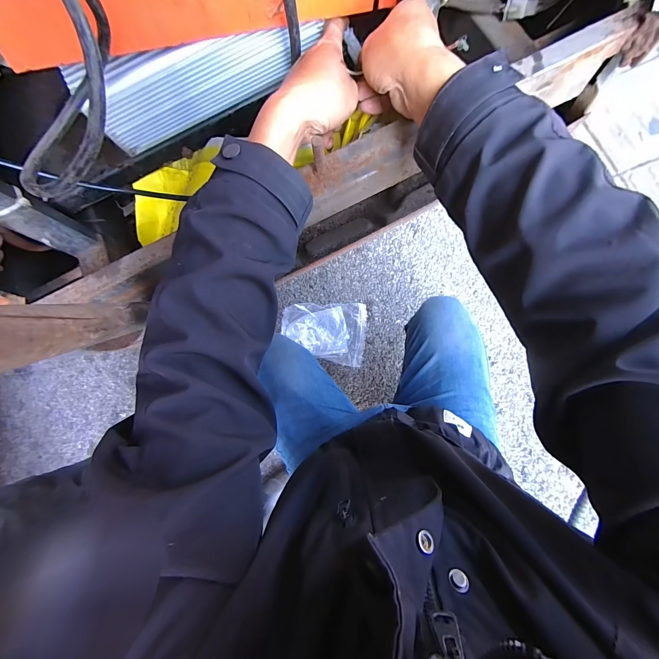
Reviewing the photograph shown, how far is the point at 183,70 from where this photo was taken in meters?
0.288

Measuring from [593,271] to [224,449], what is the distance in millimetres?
257

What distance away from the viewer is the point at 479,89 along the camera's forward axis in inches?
8.19

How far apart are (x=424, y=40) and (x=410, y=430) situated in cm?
34.3

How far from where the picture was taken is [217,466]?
0.181m

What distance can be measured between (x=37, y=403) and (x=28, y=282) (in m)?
0.777

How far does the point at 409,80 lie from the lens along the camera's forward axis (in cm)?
23.7

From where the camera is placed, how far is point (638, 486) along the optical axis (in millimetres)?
150

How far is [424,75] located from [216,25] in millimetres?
188

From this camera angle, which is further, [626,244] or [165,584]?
[626,244]

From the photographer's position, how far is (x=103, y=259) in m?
0.390

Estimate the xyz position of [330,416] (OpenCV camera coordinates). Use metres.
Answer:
(0.001, 0.172, 0.587)

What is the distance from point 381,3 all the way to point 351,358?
712mm

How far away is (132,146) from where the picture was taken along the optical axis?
326 mm

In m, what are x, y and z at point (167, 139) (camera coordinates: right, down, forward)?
(-0.185, -0.217, 0.338)

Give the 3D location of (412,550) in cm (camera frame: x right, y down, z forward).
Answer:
(4.6, 12.3, 16.4)

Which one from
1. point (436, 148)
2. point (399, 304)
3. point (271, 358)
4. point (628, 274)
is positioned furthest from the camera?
point (399, 304)

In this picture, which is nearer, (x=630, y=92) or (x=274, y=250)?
(x=274, y=250)

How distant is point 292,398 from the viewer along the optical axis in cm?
59.9

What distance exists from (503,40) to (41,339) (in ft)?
1.845

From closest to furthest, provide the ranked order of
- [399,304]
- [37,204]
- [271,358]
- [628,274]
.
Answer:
1. [628,274]
2. [37,204]
3. [271,358]
4. [399,304]

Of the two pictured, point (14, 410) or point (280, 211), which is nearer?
point (280, 211)

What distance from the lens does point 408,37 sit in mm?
229
